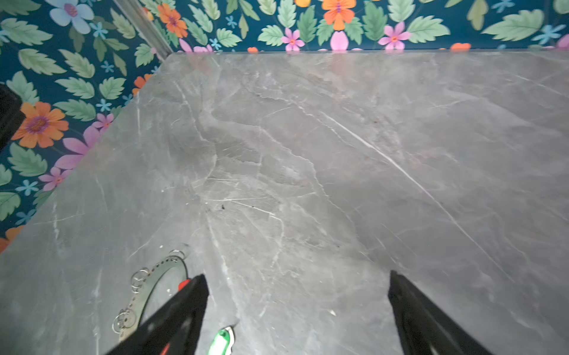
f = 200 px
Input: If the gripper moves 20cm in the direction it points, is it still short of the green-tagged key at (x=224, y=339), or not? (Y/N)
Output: N
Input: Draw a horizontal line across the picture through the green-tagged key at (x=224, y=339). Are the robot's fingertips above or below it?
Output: above
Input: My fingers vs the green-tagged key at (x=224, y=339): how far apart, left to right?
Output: 0.091m to the left
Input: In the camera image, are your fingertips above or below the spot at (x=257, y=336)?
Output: above
